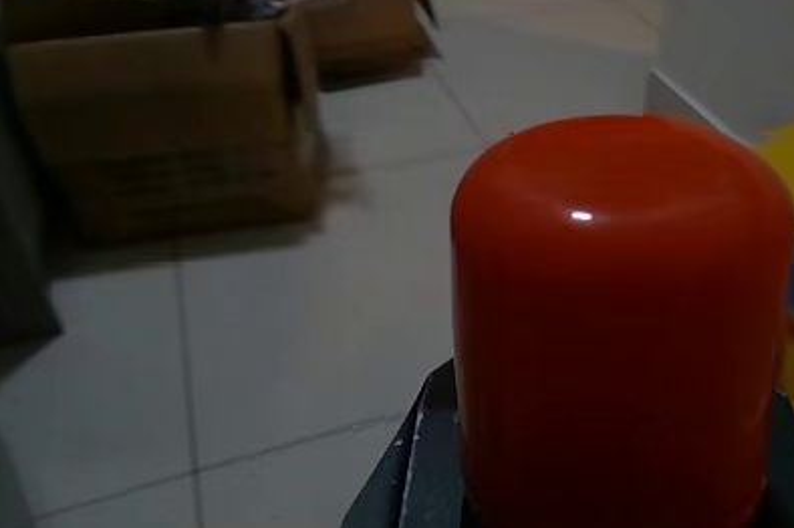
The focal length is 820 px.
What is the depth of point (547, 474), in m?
0.064
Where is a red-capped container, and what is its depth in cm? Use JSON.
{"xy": [587, 226], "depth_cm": 6.0}
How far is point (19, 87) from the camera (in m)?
1.046
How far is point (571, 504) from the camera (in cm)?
6.4
